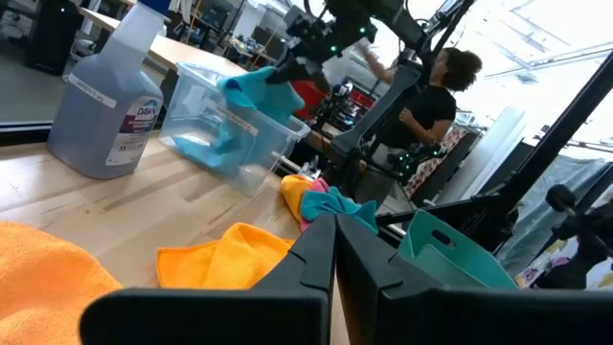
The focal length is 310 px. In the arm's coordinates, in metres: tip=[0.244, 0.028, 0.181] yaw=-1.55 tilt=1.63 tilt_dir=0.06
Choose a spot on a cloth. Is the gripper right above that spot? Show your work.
Cloth: pixel (54, 279)
Spot straight below the gripper: below the image
Gap right in the image: about -0.136 m
Gap up in the image: about 0.107 m
Image right, in the arm's axes = (cos(yaw), sin(yaw)) = (cos(-1.55), sin(-1.55)) = (0.021, -1.000)
Image up, in the arm's axes = (-sin(yaw), cos(yaw)) = (1.000, 0.021)
Move = gap right * image right + gap up * image up = -0.136 * (0.021, -1.000) + 0.107 * (1.000, 0.021) = (0.104, 0.138) m
Goal = tip + move = (0.244, 0.028) + (0.104, 0.138) = (0.348, 0.166) m
Length of the move = sqrt(0.104^2 + 0.138^2) = 0.173 m
Lined up (within 0.02 m)? 0.173 >= 0.02, so no
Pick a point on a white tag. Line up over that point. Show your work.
White tag: pixel (99, 96)
Spot straight below the gripper: below the image
Gap right in the image: about -0.239 m
Gap up in the image: about 0.264 m
Image right, in the arm's axes = (cos(yaw), sin(yaw)) = (cos(-1.55), sin(-1.55)) = (0.021, -1.000)
Image up, in the arm's axes = (-sin(yaw), cos(yaw)) = (1.000, 0.021)
Move = gap right * image right + gap up * image up = -0.239 * (0.021, -1.000) + 0.264 * (1.000, 0.021) = (0.259, 0.245) m
Goal = tip + move = (0.244, 0.028) + (0.259, 0.245) = (0.503, 0.273) m
Length of the move = sqrt(0.259^2 + 0.245^2) = 0.357 m
Lined up before the move (within 0.02 m)? 0.357 >= 0.02, so no
